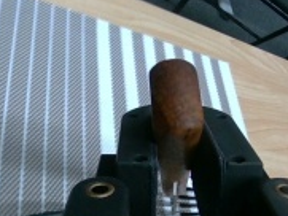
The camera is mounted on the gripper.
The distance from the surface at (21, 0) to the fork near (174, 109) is 218 mm.
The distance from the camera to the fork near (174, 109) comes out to 85 mm.
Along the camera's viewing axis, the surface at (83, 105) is 242 mm out.
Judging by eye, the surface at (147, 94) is 280 mm from the camera.
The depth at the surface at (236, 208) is 78 mm.
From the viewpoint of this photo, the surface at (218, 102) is 324 mm away.
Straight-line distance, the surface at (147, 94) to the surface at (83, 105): 60 mm.
